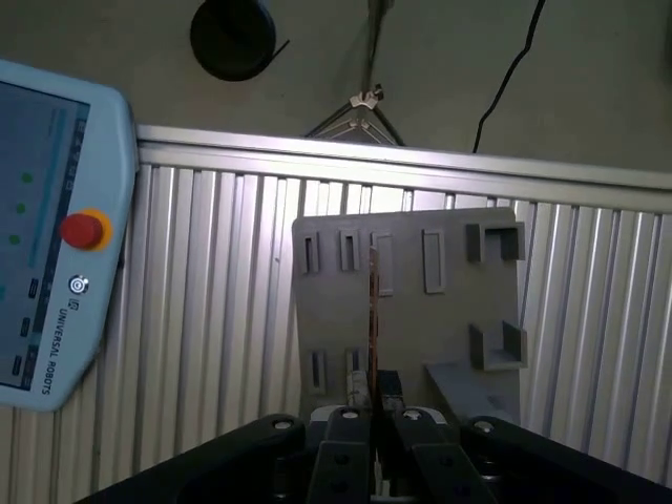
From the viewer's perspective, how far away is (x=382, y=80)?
3.789 feet

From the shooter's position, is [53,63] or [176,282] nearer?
[176,282]

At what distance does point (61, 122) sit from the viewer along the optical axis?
350 mm

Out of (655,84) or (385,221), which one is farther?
(655,84)

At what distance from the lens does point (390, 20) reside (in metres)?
1.145

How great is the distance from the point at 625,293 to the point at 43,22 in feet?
5.028

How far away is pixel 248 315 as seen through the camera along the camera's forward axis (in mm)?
394

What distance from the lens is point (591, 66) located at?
3.763 ft

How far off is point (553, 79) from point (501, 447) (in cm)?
130.5

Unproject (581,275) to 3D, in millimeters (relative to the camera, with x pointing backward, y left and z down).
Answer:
(-392, -233, 18)

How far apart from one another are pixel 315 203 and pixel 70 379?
0.885 ft

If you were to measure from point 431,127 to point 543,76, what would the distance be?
0.345 m

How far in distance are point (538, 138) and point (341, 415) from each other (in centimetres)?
124.7

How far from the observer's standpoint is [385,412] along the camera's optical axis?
0.417ft

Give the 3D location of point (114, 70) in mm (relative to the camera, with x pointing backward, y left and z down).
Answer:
(-1179, 637, -533)

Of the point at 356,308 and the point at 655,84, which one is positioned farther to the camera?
the point at 655,84

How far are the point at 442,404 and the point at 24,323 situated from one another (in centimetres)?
37.5

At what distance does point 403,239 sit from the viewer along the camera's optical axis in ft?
1.250

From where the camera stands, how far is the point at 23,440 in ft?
1.317

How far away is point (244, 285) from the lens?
0.392 meters

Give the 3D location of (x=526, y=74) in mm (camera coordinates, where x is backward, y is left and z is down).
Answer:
(-1150, -531, -510)
